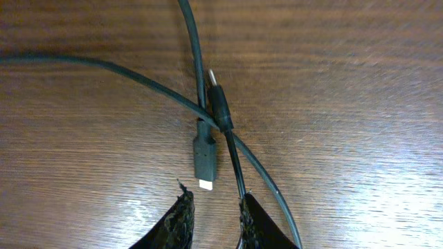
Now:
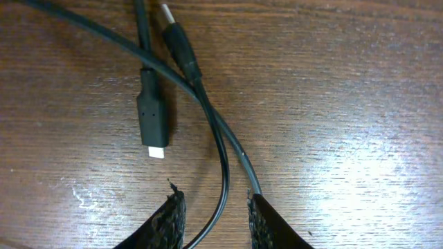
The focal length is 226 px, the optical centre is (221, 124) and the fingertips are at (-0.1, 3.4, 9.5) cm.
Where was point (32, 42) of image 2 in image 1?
[121, 95]
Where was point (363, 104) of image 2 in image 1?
[395, 142]
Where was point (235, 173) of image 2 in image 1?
[273, 202]
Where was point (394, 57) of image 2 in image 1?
[422, 101]
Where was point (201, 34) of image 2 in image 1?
[249, 86]
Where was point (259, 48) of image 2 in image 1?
[298, 96]
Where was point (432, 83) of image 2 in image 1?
out of view
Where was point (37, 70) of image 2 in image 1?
[122, 114]
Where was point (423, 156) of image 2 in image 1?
out of view
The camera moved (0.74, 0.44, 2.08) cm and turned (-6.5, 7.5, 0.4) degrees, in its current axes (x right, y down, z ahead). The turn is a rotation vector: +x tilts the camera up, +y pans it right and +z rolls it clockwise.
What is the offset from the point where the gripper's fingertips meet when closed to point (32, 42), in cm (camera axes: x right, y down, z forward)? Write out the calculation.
In image 1: (121, 95)
Lens distortion: small
Without the rotation = (121, 95) rotated by (6.5, -7.5, -0.4) degrees = (80, 66)
Shift in x = 80 - 32 = 48 px
Pixels from centre = 80 - 221 = -141 px
Depth = (focal length * move right - pixels from centre * move ahead) / shift = (226 * 0.74 - (-141) * 2.08) / 48 = (167.24 - (-293.28)) / 48 = 460.52 / 48 = 9.6 cm
Right of the camera ~ -8.2 cm
Down from the camera ~ -3.6 cm
From the fingertips = (right, down, depth) - fingertips = (-8.2, -3.6, 9.6) - (-0.1, 3.4, 9.5) = (-8.1, -7.0, 0.1) cm
Between the fingers? no
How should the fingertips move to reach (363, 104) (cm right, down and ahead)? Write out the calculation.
In image 1: (395, 142)
Lens distortion: small, but there's too little parallax to triangulate reliably
Depth by eye ~ 10.2 cm
Right of the camera = (x - centre x) * depth / focal length = (363 - 221) * 10.2 / 226 = 6.4 cm
Down from the camera = (y - centre y) * depth / focal length = (104 - 124) * 10.2 / 226 = -0.9 cm
From the fingertips = (right, down, depth) - fingertips = (6.4, -0.9, 10.2) - (-0.1, 3.4, 9.5) = (6.5, -4.3, 0.7) cm
Between the fingers? no
